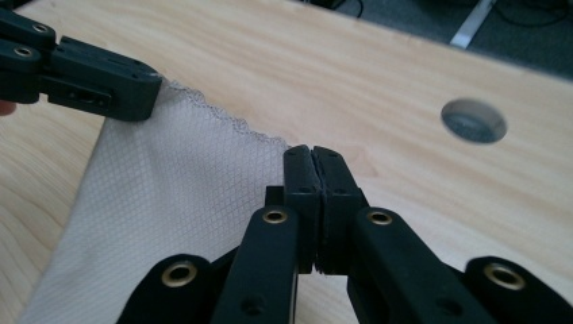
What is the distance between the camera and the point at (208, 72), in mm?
295 mm
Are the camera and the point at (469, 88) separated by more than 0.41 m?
Nope
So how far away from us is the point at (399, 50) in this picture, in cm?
29.5 cm
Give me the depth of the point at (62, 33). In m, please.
0.354 m
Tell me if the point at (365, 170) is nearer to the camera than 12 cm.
Nope
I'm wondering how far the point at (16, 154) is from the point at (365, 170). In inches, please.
11.6 in
